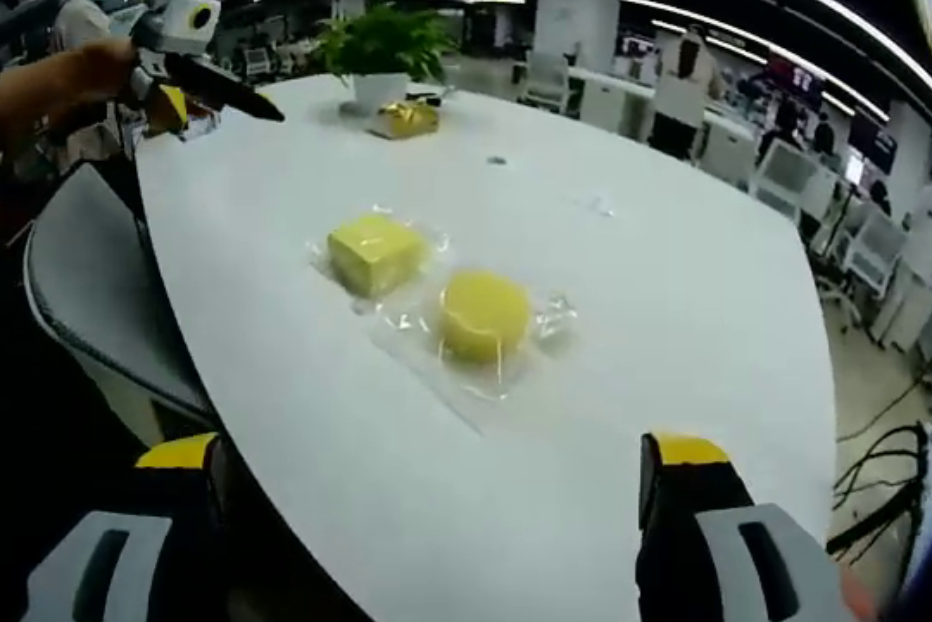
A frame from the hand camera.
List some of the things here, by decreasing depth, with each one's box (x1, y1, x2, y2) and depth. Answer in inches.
- white office chair: [243, 48, 274, 79]; 174.4 in
- white office chair: [521, 50, 570, 114]; 113.5 in
- green potted plant: [319, 3, 454, 112]; 30.0 in
- yellow square sponge: [328, 213, 426, 297]; 13.9 in
- yellow round sponge: [442, 271, 530, 363]; 11.7 in

